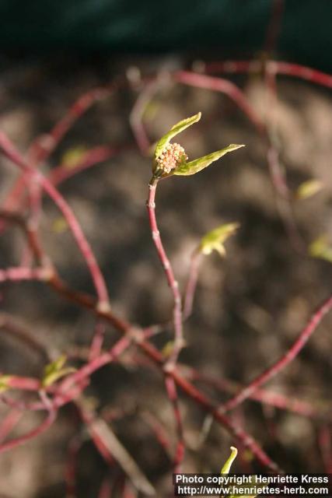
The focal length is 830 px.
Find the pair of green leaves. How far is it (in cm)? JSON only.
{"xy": [196, 162], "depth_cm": 25.0}
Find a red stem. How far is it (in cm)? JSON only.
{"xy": [168, 273], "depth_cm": 31.3}
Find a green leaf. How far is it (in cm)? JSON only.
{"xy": [204, 161], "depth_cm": 24.7}
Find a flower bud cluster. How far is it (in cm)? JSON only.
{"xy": [171, 157], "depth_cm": 25.3}
